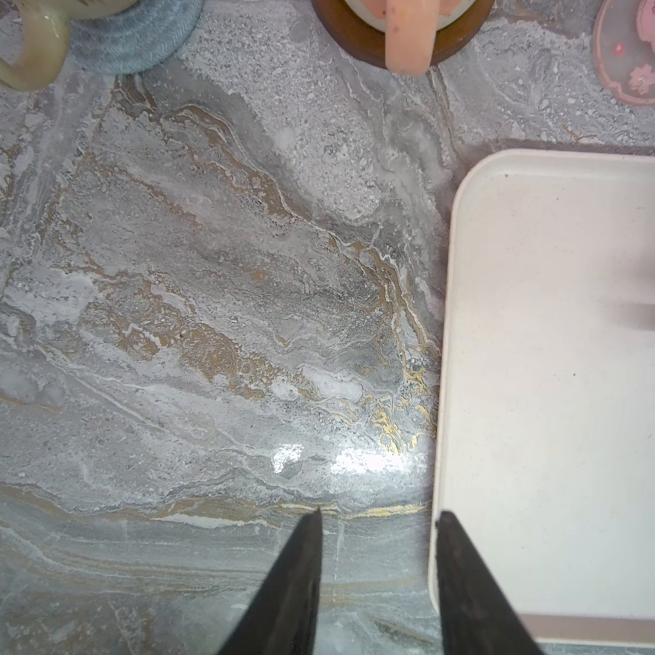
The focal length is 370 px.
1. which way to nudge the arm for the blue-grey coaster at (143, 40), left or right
left
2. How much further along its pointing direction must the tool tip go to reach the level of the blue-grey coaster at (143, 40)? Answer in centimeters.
Roughly 18.5 centimeters ahead of the tips.
